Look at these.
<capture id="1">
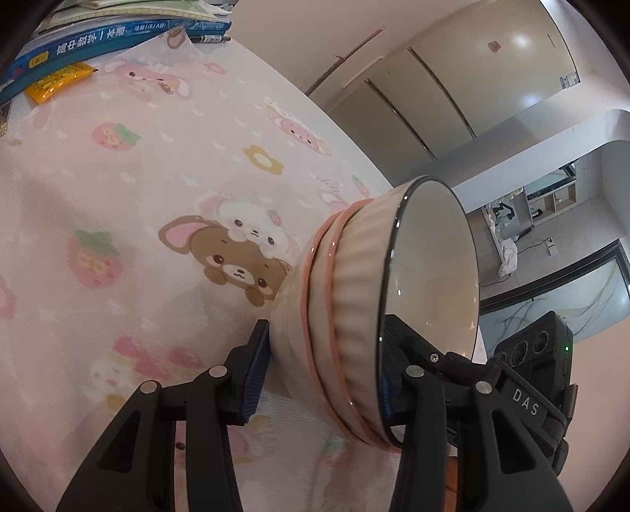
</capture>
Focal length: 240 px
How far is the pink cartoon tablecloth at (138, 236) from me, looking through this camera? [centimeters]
9.5 centimeters.
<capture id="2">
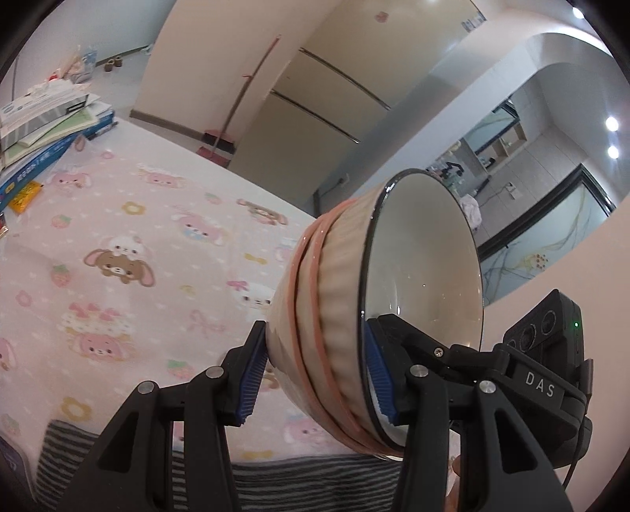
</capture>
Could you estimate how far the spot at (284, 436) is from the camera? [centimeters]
22.8 centimeters.
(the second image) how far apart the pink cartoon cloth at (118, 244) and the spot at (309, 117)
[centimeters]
104.6 centimeters.
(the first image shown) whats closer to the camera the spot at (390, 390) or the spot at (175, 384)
The spot at (390, 390).
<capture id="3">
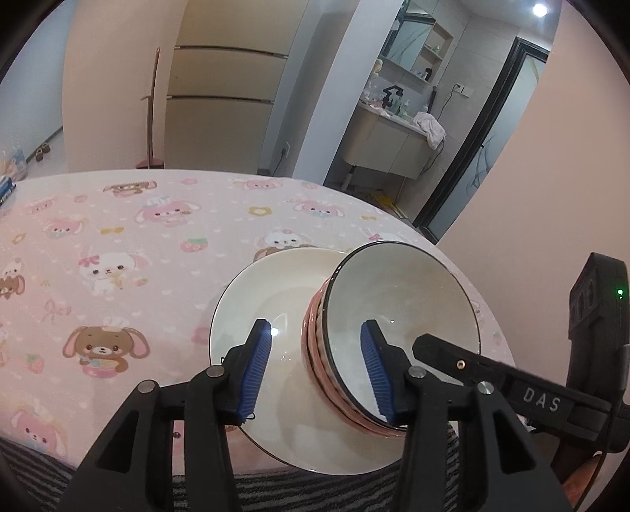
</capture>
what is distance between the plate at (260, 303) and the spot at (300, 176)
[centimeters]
138.7 centimeters.
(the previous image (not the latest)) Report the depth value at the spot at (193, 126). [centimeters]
134.7 centimeters.
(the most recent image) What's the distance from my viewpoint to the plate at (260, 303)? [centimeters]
20.5 centimeters.
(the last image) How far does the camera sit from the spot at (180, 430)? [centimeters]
13.1 centimeters.
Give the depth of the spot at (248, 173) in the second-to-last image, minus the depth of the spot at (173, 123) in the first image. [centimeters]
112.1 centimeters.
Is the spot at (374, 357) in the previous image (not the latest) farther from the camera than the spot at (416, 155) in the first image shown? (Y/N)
N.
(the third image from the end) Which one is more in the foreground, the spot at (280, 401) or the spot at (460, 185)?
The spot at (280, 401).
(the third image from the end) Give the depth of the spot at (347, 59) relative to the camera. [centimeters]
89.2 centimeters.
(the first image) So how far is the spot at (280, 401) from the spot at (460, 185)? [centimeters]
143.6 centimeters.
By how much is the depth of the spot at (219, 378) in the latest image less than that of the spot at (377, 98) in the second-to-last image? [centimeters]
85.0 centimeters.
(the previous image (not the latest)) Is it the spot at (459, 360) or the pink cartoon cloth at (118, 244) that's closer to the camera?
The spot at (459, 360).
